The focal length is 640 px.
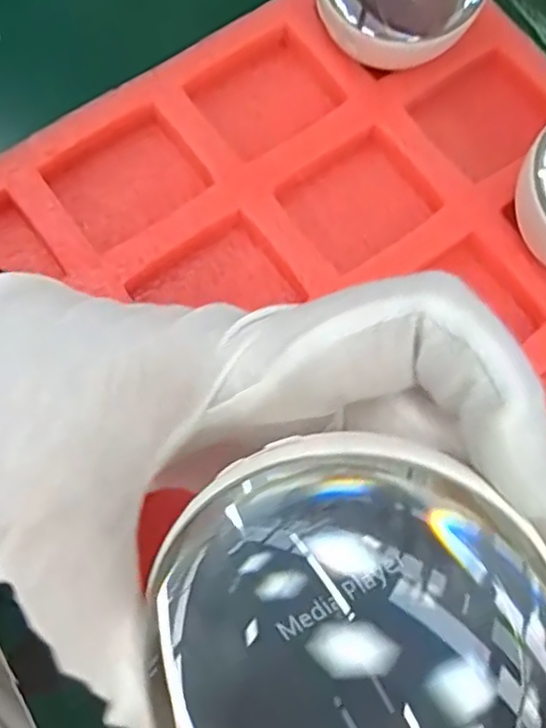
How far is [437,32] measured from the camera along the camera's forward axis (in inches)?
12.32

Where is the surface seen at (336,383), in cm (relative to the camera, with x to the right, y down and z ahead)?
(1.2, 0.5, 12.4)

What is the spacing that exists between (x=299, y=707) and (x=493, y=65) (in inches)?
13.21

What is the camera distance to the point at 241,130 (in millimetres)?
338

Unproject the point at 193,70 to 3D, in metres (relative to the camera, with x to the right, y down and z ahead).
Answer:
(-0.039, -0.136, 0.321)

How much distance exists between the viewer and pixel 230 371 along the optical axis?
0.125 m

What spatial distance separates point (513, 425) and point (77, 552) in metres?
0.084

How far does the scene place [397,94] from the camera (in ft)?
1.081

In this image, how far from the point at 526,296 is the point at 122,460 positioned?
23.0 centimetres

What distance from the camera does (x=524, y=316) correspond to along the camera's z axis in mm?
307

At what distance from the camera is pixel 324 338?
0.402 feet

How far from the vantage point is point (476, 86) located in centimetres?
34.9

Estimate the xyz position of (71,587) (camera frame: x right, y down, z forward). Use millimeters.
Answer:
(-40, 45, 120)

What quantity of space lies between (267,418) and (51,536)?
49 millimetres

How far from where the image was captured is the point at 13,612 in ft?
0.840

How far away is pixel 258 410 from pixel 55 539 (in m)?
0.047

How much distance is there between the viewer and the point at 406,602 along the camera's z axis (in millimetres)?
106
